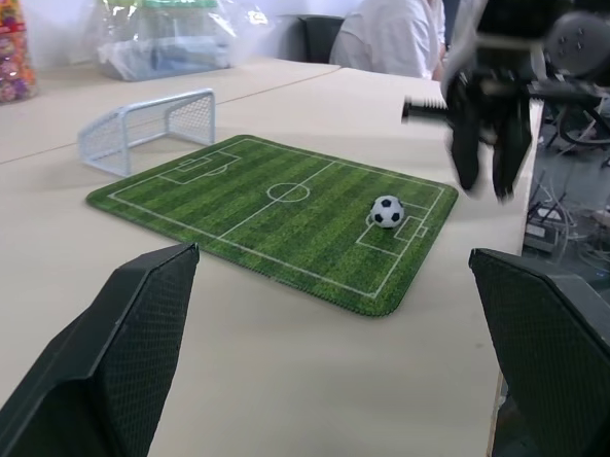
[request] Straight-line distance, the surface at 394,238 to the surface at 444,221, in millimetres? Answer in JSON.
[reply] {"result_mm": 53}
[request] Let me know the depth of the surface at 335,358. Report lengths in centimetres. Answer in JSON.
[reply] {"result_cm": 17.5}
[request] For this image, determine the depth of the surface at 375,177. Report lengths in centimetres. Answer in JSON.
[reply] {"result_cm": 34.7}
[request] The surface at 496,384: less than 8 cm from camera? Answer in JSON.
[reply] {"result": false}
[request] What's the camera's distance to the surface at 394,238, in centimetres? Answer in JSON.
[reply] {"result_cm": 26.4}
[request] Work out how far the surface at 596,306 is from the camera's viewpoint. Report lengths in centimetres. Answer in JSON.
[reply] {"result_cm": 6.6}
